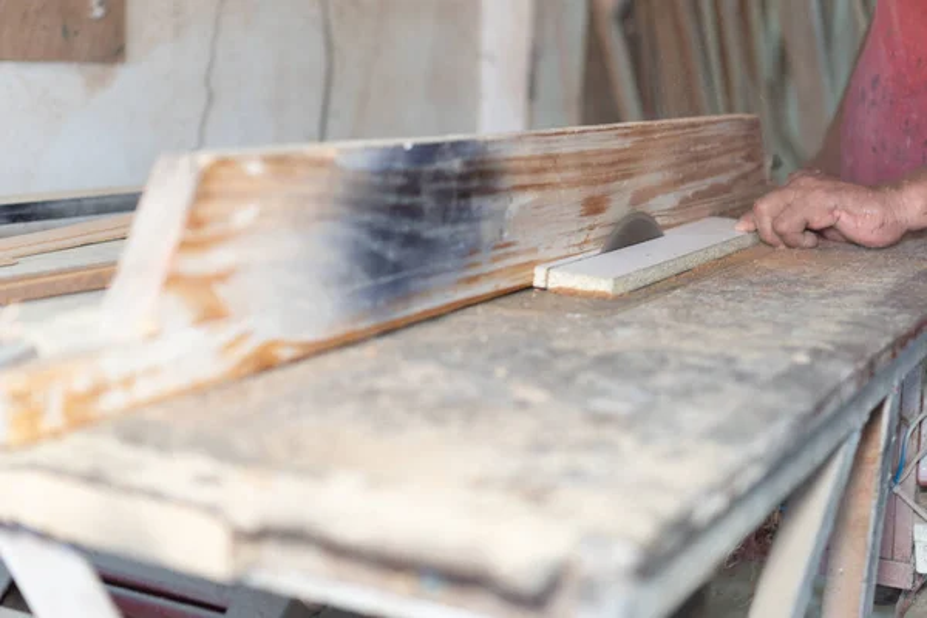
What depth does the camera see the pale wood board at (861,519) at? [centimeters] 159.8 centimeters
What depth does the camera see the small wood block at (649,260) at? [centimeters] 164.5 centimeters
